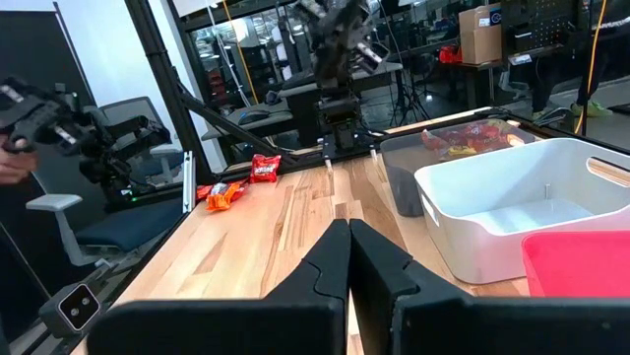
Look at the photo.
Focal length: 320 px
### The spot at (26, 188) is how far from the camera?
1.91 m

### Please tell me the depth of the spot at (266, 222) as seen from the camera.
0.56 m

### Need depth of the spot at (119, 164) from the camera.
0.78 m

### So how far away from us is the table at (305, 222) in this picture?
0.53 m

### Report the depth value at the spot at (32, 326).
1.94 m

